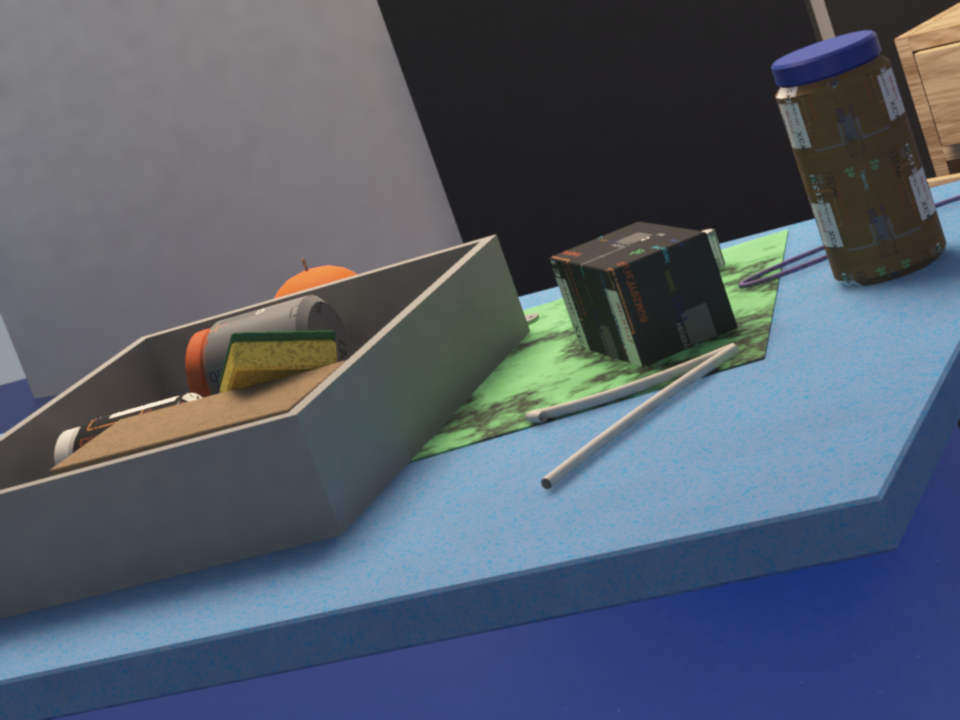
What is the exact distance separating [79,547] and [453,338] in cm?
30.6

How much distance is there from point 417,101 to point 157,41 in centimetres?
117.9

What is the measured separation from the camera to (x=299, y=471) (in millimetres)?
1355

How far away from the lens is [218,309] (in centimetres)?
617.5

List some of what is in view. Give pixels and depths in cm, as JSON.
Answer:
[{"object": "jar", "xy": [858, 159], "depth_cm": 147.9}]

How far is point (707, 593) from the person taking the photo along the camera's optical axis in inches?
128.76

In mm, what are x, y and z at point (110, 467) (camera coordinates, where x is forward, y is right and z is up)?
(1391, -215, -63)

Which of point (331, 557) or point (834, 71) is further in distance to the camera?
point (834, 71)

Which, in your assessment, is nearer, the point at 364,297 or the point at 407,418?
the point at 407,418

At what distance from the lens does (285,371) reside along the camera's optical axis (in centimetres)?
150.5

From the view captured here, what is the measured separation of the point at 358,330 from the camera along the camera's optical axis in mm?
1753

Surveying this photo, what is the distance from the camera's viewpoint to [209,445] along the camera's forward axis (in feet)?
4.49

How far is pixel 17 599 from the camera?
4.718ft

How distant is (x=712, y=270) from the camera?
1504 mm

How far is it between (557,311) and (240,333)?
0.33m

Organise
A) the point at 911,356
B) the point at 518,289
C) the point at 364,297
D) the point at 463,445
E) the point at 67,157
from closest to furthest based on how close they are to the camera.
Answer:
the point at 911,356 < the point at 463,445 < the point at 364,297 < the point at 518,289 < the point at 67,157

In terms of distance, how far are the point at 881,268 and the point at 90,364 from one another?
5.29 m

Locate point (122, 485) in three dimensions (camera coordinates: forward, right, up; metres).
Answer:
(1.392, -0.209, -0.073)
